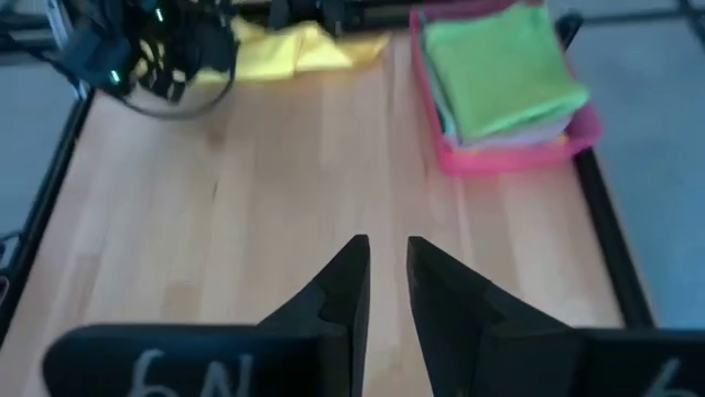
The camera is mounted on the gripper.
- Gripper-frame vertical error to the green towel at <512, 88>, in centimetres? Answer in JSON. Count down as positive.
- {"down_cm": -2.7}
- Can you see if the green towel at <512, 88> is left of the fingertips? Answer in JSON.
- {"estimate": false}
- Depth of the green towel at <512, 88> from the viewer, in centimetres? Answer in JSON.
- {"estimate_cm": 44.5}
